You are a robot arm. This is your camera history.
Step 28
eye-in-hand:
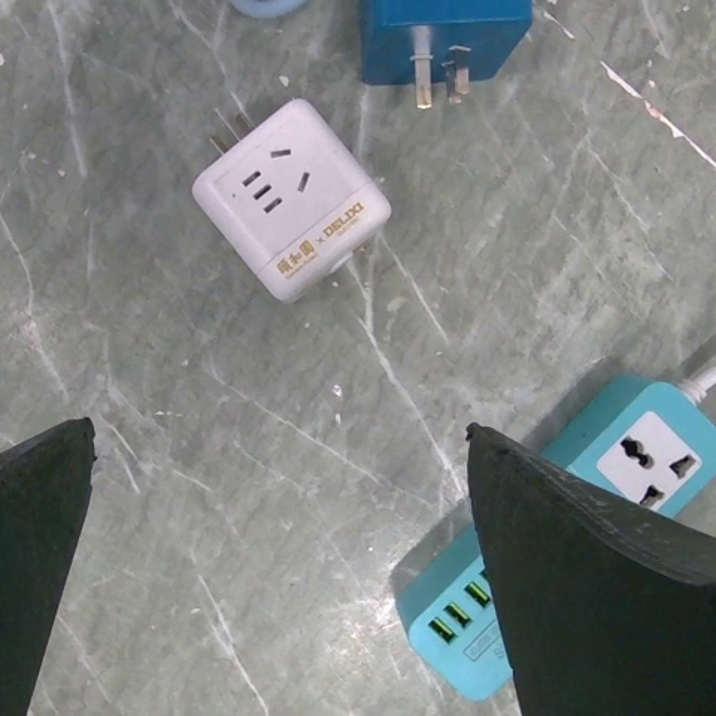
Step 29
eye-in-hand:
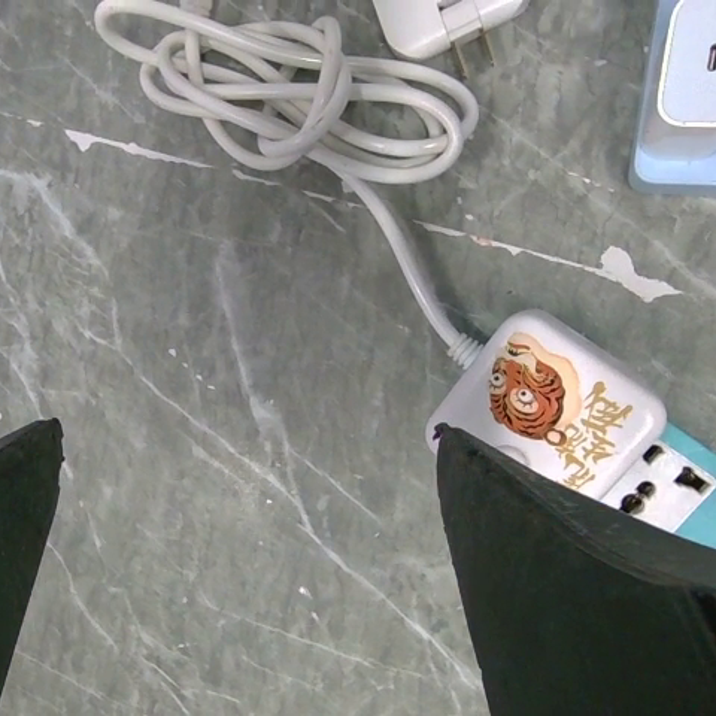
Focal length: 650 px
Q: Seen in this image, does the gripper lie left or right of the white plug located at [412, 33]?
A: Left.
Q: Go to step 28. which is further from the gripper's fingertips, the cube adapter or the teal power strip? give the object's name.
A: The teal power strip.
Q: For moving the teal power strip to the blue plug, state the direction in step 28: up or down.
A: Up.
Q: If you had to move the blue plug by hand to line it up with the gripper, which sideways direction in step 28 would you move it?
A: Left.
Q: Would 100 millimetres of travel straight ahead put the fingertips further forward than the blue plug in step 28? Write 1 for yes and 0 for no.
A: 0
